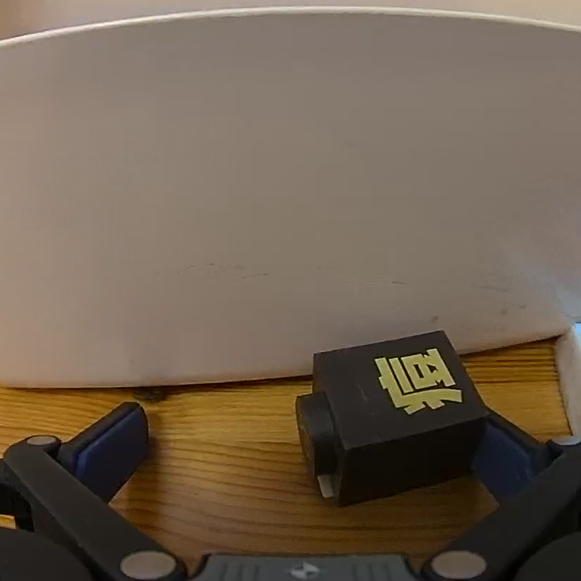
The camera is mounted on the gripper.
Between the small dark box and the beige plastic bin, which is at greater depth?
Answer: the small dark box
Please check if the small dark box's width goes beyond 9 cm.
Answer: no
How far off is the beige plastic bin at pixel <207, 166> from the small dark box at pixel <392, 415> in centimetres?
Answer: approx. 7.2 cm
